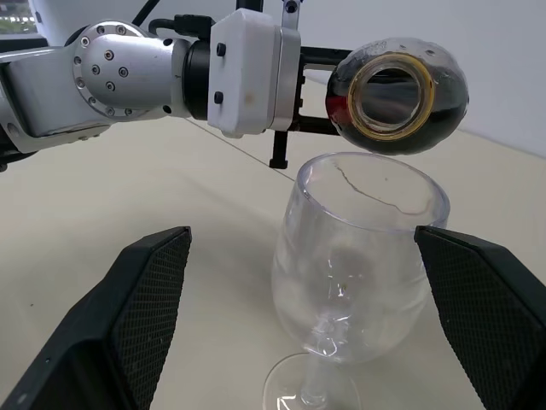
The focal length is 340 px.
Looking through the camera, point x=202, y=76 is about 20.0 cm away.
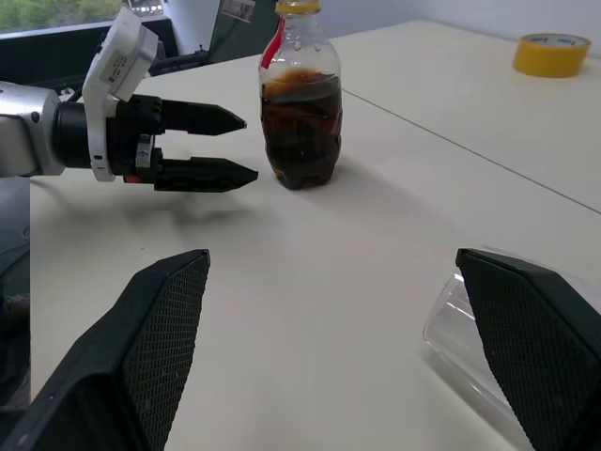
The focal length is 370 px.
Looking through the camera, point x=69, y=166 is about 28.6 cm away.
